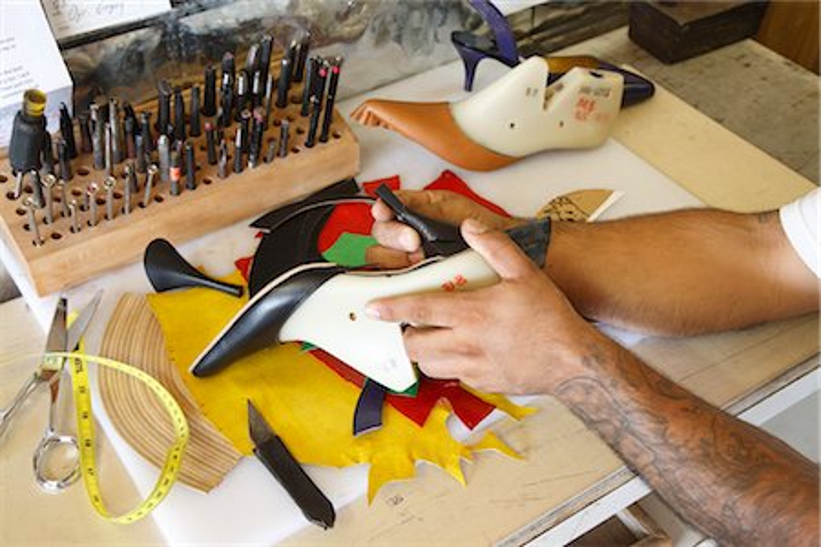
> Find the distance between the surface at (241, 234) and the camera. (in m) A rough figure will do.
1.3 m
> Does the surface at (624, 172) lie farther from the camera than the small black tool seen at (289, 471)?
yes
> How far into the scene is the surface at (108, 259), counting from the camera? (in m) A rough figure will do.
1.3 m
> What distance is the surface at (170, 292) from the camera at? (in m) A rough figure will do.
1.3 m
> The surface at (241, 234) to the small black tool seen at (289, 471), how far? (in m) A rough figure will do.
0.3 m
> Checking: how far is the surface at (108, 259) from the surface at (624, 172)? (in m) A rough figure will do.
0.5 m
